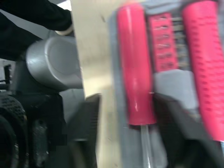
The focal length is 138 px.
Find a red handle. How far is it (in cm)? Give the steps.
Location: (134, 70)
Opposite edges: (121, 66), (149, 63)
Size in pixels = √((149 − 121)² + (66 − 63)²) = 28 px
Physical size ≈ 2.2 cm
Depth = focal length × physical size ÷ size in pixels = 138 × 2.2 ÷ 28 = 10.8 cm
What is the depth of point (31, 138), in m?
0.157
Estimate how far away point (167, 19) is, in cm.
10.6
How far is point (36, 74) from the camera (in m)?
0.213
